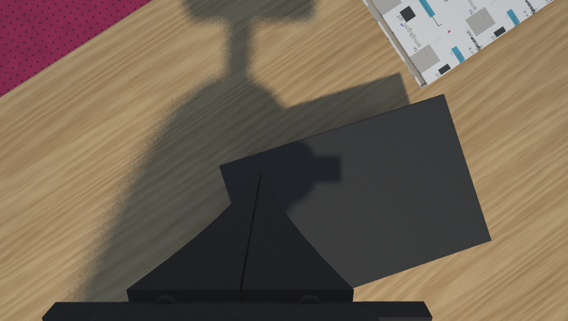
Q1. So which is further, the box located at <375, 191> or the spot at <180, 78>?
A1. The spot at <180, 78>.

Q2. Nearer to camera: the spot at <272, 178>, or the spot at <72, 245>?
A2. The spot at <272, 178>.

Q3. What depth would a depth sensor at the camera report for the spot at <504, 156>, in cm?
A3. 29.4 cm.

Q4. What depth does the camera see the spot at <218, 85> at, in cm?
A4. 28.4 cm.

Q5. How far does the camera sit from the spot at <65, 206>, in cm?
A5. 27.6 cm.

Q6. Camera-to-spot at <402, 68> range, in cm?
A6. 29.1 cm.

